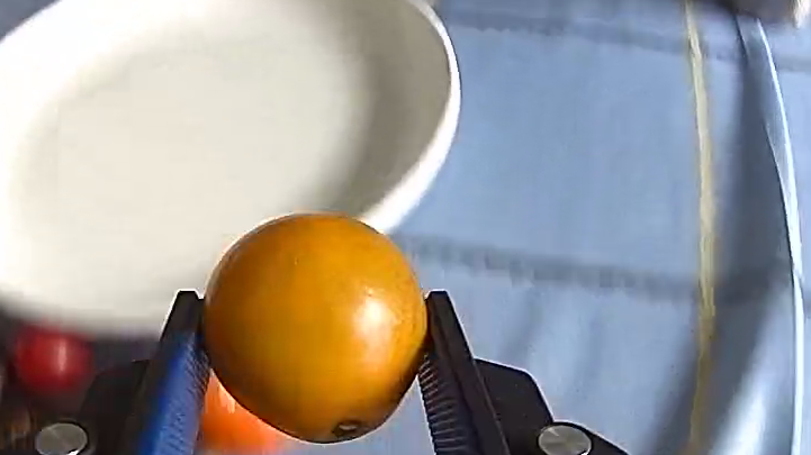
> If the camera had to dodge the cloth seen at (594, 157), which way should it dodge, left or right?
Left
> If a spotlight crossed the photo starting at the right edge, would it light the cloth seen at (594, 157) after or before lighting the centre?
Before
